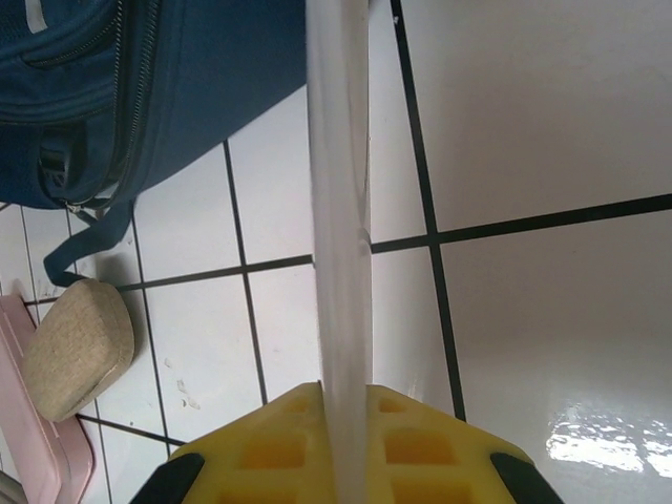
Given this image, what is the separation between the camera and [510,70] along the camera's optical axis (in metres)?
0.124

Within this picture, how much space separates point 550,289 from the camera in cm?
12.3

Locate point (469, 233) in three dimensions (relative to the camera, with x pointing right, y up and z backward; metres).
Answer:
(0.044, 0.007, -0.136)

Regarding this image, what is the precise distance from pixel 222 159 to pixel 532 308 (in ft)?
0.510

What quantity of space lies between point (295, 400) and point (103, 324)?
0.211 metres

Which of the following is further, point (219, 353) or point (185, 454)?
point (219, 353)

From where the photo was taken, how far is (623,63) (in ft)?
0.353

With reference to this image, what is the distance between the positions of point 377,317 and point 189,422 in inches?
6.06

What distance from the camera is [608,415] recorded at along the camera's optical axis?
0.116m

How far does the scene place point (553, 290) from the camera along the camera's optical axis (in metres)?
0.122

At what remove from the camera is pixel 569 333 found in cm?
12.1

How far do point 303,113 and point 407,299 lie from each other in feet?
0.287

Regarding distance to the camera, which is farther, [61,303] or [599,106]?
[61,303]

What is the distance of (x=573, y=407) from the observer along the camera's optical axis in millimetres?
122

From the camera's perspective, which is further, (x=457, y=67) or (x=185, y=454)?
(x=457, y=67)

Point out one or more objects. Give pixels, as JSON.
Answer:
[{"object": "clear plastic strip", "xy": [337, 209]}]

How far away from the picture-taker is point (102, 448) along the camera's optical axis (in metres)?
0.325

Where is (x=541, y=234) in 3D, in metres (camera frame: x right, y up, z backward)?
(0.061, 0.006, -0.123)
